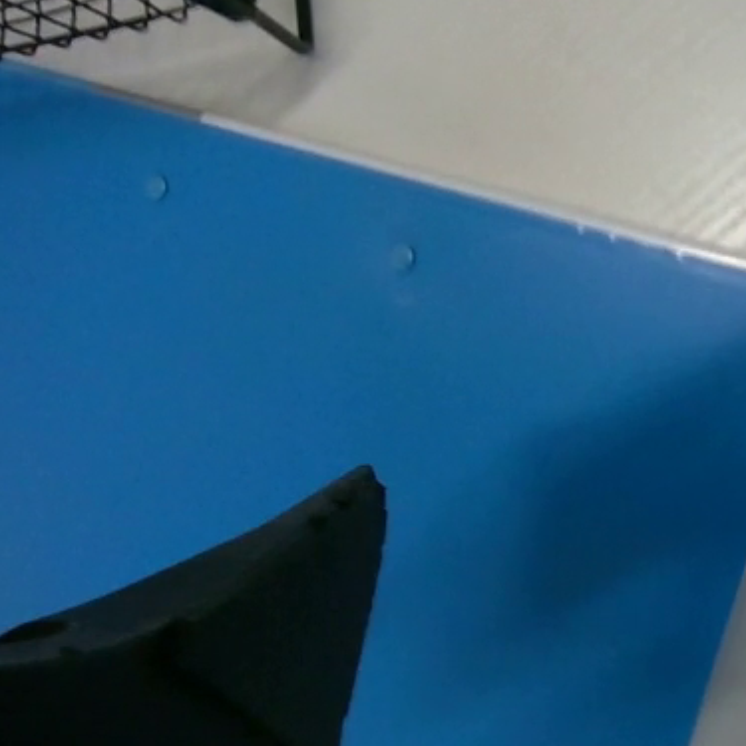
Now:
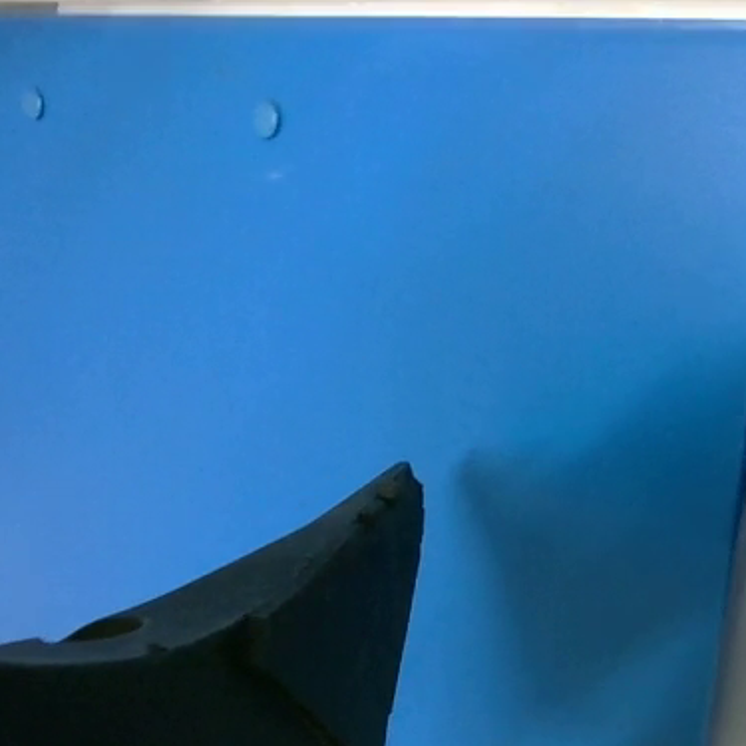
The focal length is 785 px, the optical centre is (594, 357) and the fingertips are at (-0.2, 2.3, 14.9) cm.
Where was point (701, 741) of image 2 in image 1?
[698, 696]
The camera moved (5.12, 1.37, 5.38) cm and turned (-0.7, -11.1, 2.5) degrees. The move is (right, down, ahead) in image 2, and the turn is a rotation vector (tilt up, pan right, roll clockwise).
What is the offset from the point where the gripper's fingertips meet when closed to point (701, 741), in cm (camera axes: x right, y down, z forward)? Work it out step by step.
In image 1: (698, 696)
Lens distortion: small
Corrected for the turn = (698, 696) rotated by (0.7, 11.1, -2.5) degrees = (873, 692)
Parallax in x = 873 - 701 = 172 px
Pixels from centre = 873 - 594 = 279 px
Depth = (focal length * move right - pixels from centre * move ahead) / parallax = (785 * 5.12 - 279 * 5.38) / 172 = (4019.2 - 1501.02) / 172 = 2518.18 / 172 = 14.6 cm
Right of the camera = (x - centre x) * depth / focal length = (701 - 594) * 14.6 / 785 = 2.0 cm
Down from the camera = (y - centre y) * depth / focal length = (741 - 357) * 14.6 / 785 = 7.1 cm
From the fingertips = (right, down, depth) - fingertips = (2.0, 7.1, 14.6) - (-0.2, 2.3, 14.9) = (2.2, 4.8, -0.3) cm
Would the fingertips close on that exact spot? no
